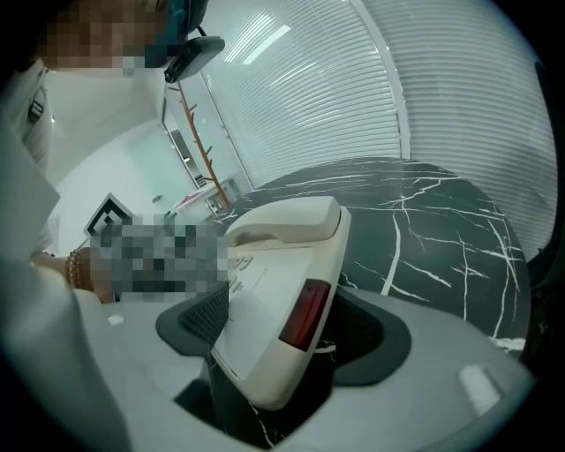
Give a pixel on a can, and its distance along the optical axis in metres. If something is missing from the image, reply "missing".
missing
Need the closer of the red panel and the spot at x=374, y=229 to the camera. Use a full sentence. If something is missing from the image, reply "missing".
Of the red panel and the spot at x=374, y=229, nearest the camera position is the red panel.
